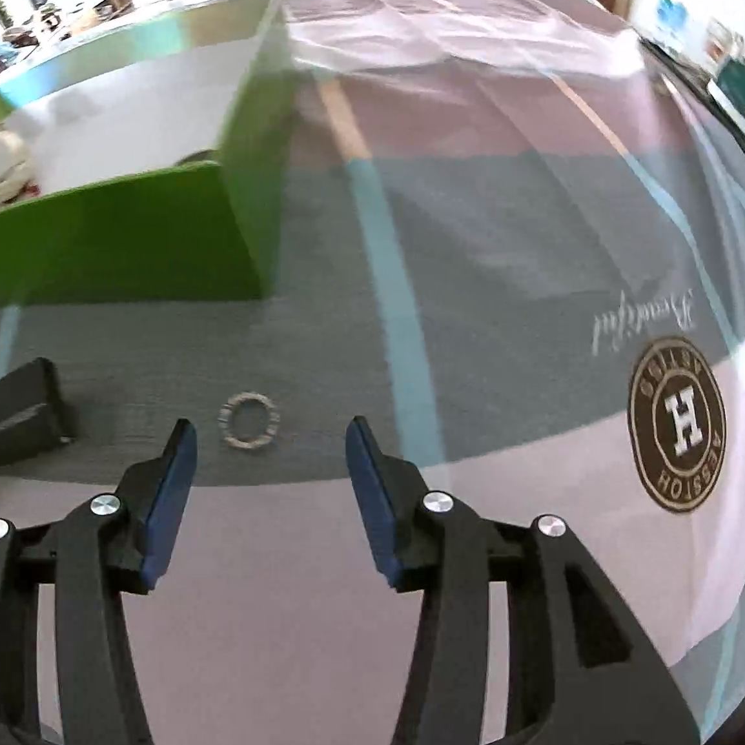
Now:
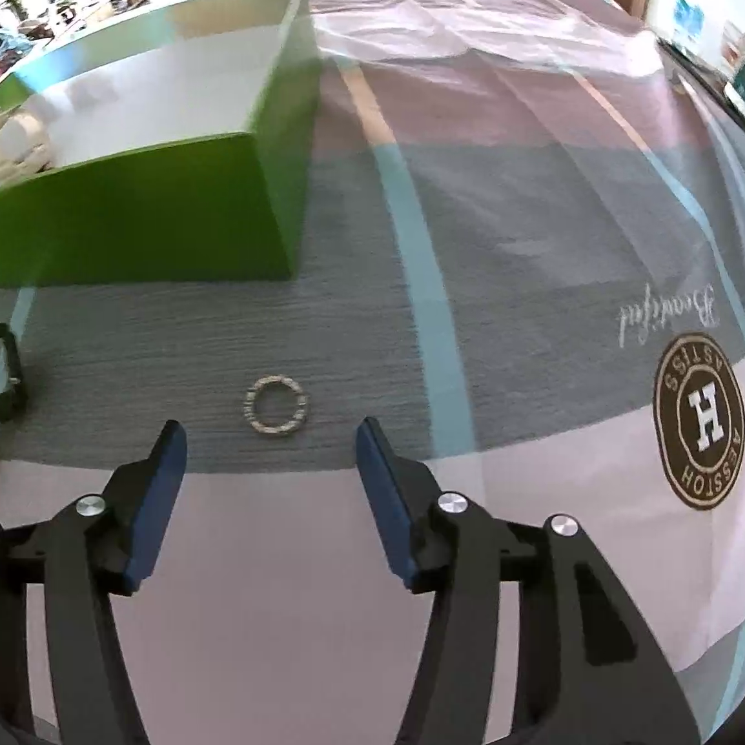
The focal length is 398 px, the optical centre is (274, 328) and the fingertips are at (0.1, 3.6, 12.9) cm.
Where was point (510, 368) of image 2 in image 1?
[482, 380]
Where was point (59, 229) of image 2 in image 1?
[41, 253]
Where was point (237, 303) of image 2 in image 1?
[213, 323]
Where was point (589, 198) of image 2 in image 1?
[565, 206]
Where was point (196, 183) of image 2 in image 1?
[168, 211]
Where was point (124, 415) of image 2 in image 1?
[107, 432]
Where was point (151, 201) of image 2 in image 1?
[127, 227]
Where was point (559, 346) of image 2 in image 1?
[531, 356]
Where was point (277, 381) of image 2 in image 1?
[252, 398]
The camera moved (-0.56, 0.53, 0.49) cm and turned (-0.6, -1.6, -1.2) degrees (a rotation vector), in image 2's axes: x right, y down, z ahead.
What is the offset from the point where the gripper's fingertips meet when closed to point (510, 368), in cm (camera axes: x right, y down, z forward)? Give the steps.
Match in image 1: (482, 380)
Lens distortion: too large to triangulate
Depth by eye ≈ 12.7 cm
Right of the camera ≈ 8.7 cm
Down from the camera ≈ 1.5 cm
From the fingertips = (right, down, depth) - fingertips = (8.7, 1.5, 12.7) - (0.1, 3.6, 12.9) = (8.6, -2.1, -0.2) cm
Between the fingers? no
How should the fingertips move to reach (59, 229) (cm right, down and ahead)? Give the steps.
Match in image 1: (41, 253)
Lens distortion: too large to triangulate
Depth by eye ≈ 14.5 cm
Right of the camera ≈ -9.0 cm
Down from the camera ≈ -4.1 cm
From the fingertips = (right, down, depth) - fingertips = (-9.0, -4.1, 14.5) - (0.1, 3.6, 12.9) = (-9.1, -7.7, 1.6) cm
Between the fingers? no
